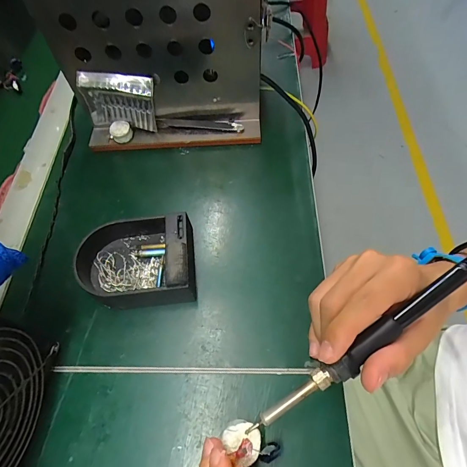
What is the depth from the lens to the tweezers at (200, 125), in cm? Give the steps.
Opposite edges: (156, 122), (244, 127)
Physical size parallel to the image plane ≈ 10.2 cm
Size in pixels = √((244 − 156)² + (127 − 122)²) = 88 px
Focal length ≈ 330 px
Depth = focal length × physical size ÷ size in pixels = 330 × 10.2 ÷ 88 = 38.2 cm
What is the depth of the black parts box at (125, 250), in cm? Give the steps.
Opposite edges: (73, 262), (195, 261)
Physical size parallel to the image plane ≈ 10.9 cm
Size in pixels = √((195 − 73)² + (262 − 261)²) = 122 px
Depth = focal length × physical size ÷ size in pixels = 330 × 10.9 ÷ 122 = 29.5 cm
